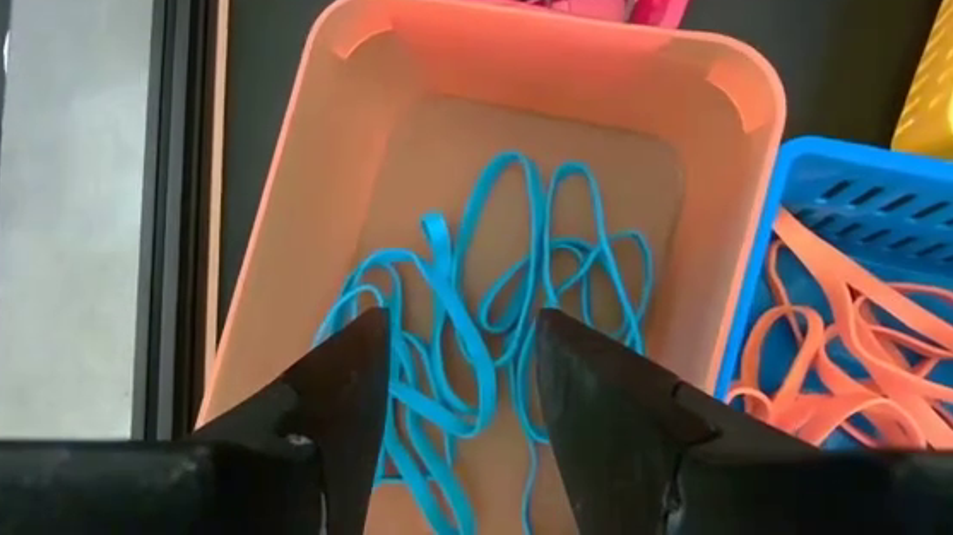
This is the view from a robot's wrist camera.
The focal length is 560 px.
Input: Do you know how far the fingertips are from the yellow basket at (928, 132), in m?
Output: 0.144 meters
Input: How much do the fingers need to go left or right to get in line with the blue basket at (875, 199), in m?
Output: 0.109 meters right
Input: What's the vertical misalignment between the gripper heading and the blue basket at (875, 199), seen in the wrist cam, in m?
Output: 0.015 meters up
Input: How far ahead of your fingertips is the blue basket at (875, 199), counting only the way the gripper faces, in m?
Output: 0.041 meters
